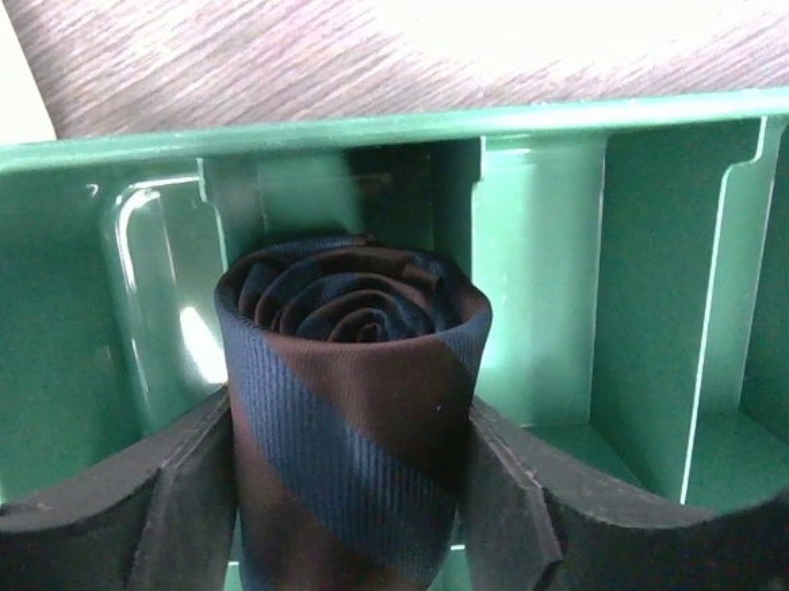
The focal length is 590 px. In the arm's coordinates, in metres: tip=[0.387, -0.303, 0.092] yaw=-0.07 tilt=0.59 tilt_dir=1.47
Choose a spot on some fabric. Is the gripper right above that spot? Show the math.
Fabric: at (353, 317)
Spot straight below the gripper: (343, 397)
Offset right in the image ≈ 0.002 m
Offset up in the image ≈ 0.027 m
Image right, in the arm's axes = (cos(yaw), sin(yaw)) = (cos(-0.07), sin(-0.07)) = (0.998, -0.070)
Image up, in the arm's axes = (-sin(yaw), cos(yaw)) = (0.070, 0.998)
Move = offset right * image right + offset up * image up = 0.002 * (0.998, -0.070) + 0.027 * (0.070, 0.998) = (0.004, 0.027) m
Goal = tip + move = (0.387, -0.303) + (0.004, 0.027) = (0.391, -0.276) m
Length of the move = sqrt(0.004^2 + 0.027^2) = 0.027 m
Lined up (within 0.02 m)? 0.027 >= 0.02, so no
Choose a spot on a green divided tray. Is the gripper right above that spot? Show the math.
Green divided tray: at (684, 233)
Spot straight below the gripper: (343, 397)
Offset right in the image ≈ 0.092 m
Offset up in the image ≈ 0.040 m
Image right, in the arm's axes = (cos(yaw), sin(yaw)) = (cos(-0.07), sin(-0.07)) = (0.998, -0.070)
Image up, in the arm's axes = (-sin(yaw), cos(yaw)) = (0.070, 0.998)
Move = offset right * image right + offset up * image up = 0.092 * (0.998, -0.070) + 0.040 * (0.070, 0.998) = (0.095, 0.033) m
Goal = tip + move = (0.387, -0.303) + (0.095, 0.033) = (0.482, -0.270) m
Length of the move = sqrt(0.095^2 + 0.033^2) = 0.101 m
Lined up (within 0.02 m)? 0.101 >= 0.02, so no
